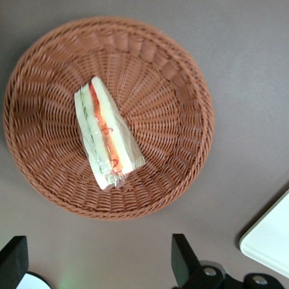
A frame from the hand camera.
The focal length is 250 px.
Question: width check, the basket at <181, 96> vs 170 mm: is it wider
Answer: yes

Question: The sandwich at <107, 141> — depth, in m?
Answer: approx. 0.308 m

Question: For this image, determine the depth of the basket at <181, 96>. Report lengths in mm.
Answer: approx. 360 mm

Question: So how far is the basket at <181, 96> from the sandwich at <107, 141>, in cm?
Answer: approx. 13.4 cm

